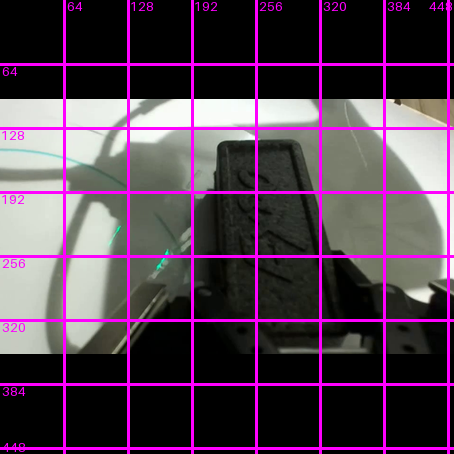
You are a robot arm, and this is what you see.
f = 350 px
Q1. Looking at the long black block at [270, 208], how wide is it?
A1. 51 millimeters.

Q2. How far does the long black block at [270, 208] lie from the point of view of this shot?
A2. 170 millimeters.

